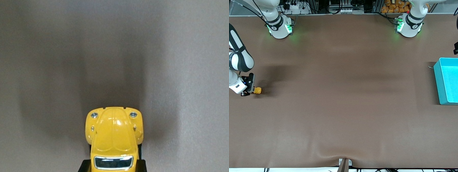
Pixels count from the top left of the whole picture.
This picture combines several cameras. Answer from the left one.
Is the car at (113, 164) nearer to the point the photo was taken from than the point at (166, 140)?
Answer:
Yep
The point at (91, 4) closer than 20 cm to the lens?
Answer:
Yep
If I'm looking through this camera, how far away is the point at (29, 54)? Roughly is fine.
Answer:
About 17 cm
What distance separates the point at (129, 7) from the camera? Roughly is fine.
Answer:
About 16 cm
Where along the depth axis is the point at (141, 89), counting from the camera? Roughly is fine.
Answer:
About 16 cm
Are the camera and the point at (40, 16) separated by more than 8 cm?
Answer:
Yep
